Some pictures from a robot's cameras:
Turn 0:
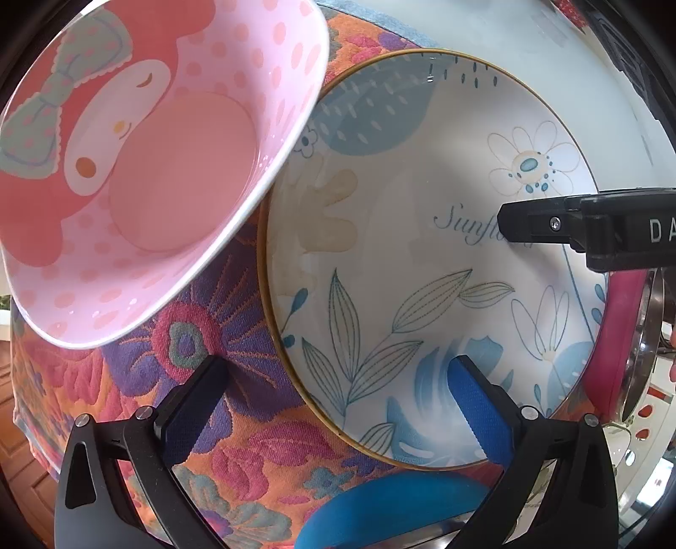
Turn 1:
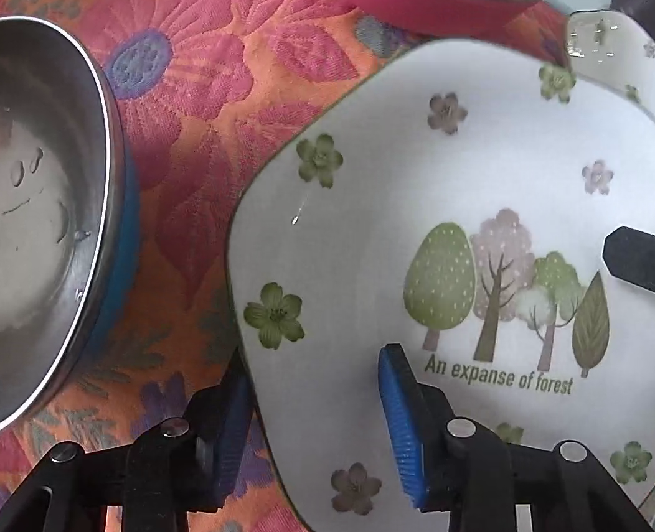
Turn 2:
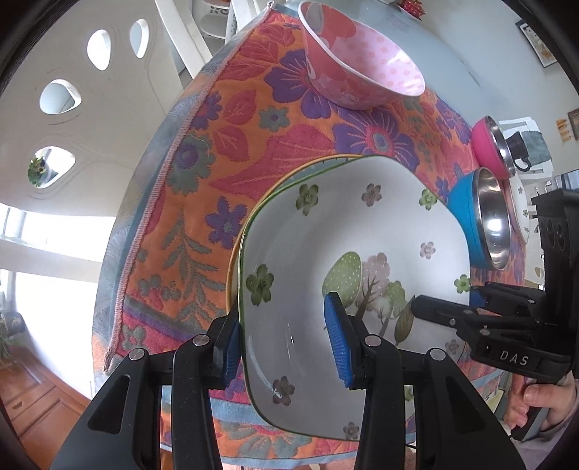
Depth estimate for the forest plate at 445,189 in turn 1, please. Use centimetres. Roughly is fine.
12
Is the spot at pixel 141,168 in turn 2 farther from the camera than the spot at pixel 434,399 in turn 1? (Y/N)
Y
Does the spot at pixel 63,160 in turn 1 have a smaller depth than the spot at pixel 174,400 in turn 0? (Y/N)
N
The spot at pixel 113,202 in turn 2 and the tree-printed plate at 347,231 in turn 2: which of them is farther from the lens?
spot at pixel 113,202 in turn 2
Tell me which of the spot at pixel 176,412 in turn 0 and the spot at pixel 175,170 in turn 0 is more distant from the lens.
spot at pixel 175,170 in turn 0
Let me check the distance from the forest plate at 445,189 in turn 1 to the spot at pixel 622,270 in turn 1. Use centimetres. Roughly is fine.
7
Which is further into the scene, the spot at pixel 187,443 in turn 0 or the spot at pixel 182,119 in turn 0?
spot at pixel 182,119 in turn 0
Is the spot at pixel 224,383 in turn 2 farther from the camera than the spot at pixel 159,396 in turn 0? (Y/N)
N
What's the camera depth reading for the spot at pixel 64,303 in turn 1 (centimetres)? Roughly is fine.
11
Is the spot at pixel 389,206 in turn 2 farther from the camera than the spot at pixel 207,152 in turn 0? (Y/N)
Y
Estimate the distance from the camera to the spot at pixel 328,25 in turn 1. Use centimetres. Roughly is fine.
13
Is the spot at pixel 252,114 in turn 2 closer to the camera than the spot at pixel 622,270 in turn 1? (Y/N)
N
